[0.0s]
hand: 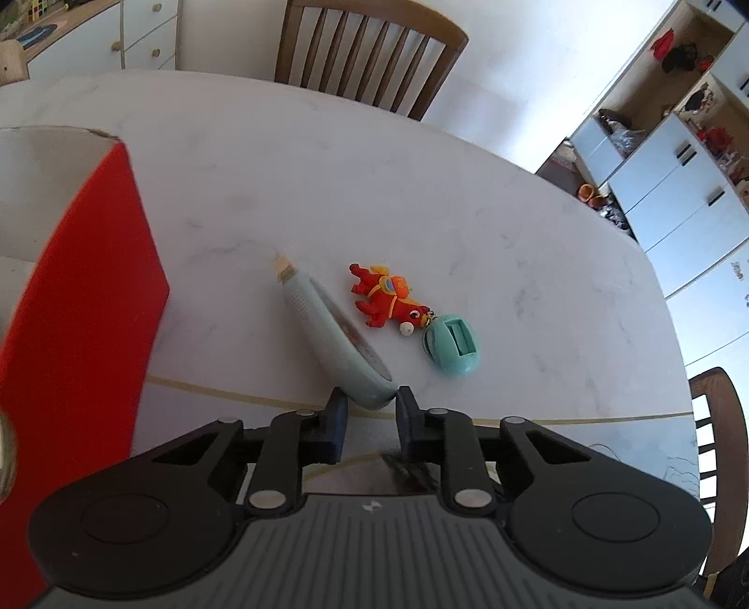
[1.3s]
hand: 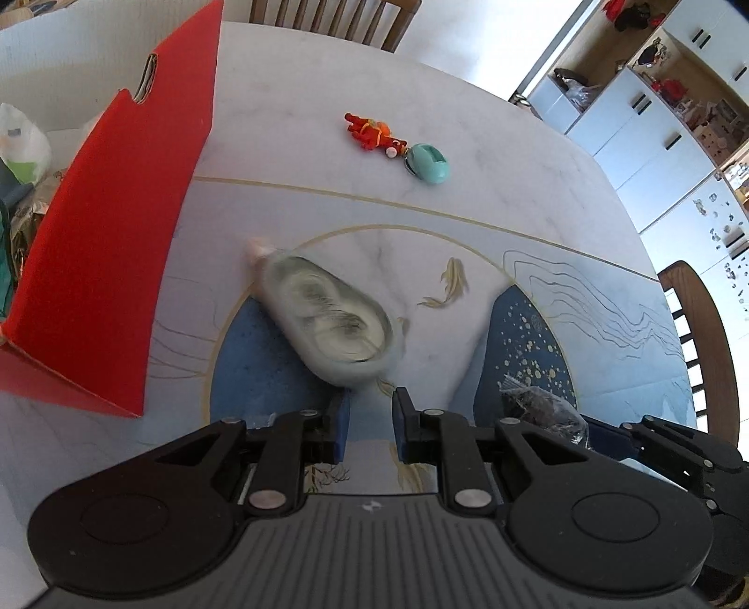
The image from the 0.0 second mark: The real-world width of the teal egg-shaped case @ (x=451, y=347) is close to 30mm.
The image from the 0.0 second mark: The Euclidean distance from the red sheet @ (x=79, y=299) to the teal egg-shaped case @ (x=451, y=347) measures 184mm.
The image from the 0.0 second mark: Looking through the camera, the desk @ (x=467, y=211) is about 295mm away.
